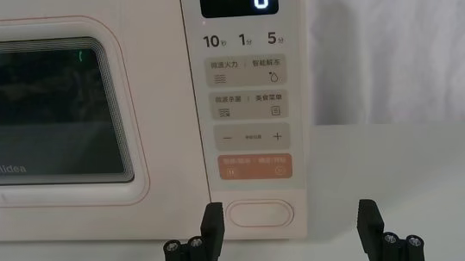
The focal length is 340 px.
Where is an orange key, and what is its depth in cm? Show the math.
Position in the image: (254, 167)
Edge pixels: (219, 167), (292, 165)
Apparent size = √((292 − 219)² + (167 − 165)²) = 73 px
True size ≈ 5.8 cm
Depth = focal length × true size ÷ apparent size = 340 × 5.8 ÷ 73 = 27.0 cm
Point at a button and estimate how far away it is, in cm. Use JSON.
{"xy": [260, 214], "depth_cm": 28.8}
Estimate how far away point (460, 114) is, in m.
0.61
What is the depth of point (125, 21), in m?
0.24
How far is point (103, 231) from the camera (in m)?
0.31
